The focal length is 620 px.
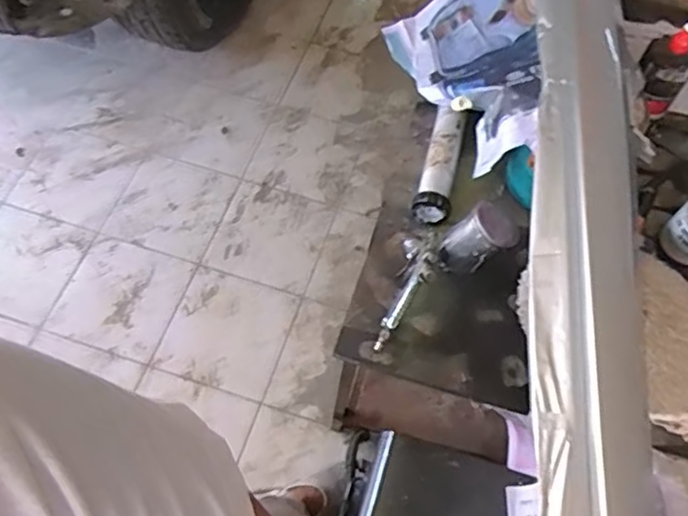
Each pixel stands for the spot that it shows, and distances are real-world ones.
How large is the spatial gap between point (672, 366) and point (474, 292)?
0.353 metres

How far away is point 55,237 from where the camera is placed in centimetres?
179.2

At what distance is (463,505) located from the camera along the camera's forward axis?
1068 mm

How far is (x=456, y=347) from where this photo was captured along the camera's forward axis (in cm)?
97.6

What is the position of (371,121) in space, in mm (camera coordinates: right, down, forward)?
(92, -456, 2054)

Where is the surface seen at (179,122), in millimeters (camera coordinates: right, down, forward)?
(-540, -444, 2016)

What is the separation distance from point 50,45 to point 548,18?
5.775 ft

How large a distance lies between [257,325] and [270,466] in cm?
37.1

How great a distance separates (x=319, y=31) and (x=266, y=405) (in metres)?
1.414

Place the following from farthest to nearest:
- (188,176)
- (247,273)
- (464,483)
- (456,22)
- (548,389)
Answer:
(188,176), (247,273), (456,22), (464,483), (548,389)

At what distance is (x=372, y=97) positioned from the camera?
2108 millimetres

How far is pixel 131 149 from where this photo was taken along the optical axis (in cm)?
195.5

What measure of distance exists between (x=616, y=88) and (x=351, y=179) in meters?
1.103

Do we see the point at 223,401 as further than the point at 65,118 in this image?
No

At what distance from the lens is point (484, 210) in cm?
90.9

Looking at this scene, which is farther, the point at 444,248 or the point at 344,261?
the point at 344,261

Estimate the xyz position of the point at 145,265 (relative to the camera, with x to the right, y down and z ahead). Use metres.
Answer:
(-0.562, 0.020, 1.748)

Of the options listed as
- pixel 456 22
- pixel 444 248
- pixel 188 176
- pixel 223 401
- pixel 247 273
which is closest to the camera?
pixel 444 248

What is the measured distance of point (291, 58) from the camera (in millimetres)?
2222

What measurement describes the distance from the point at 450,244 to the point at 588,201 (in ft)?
0.706

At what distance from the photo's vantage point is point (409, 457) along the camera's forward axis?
43.29 inches

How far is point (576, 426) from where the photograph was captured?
0.654m
